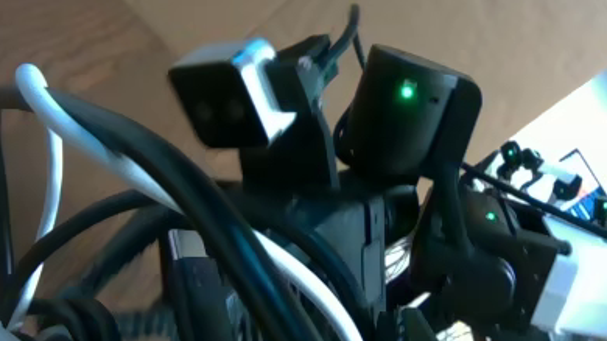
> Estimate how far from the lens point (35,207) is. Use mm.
Roughly 450 mm.
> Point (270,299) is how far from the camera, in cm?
Roughly 7.4 cm.
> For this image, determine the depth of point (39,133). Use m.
Roughly 0.506 m.
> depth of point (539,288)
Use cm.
Roughly 26.2 cm.
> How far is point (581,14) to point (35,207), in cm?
Roughly 74.8 cm.
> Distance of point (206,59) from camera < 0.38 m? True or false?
True.
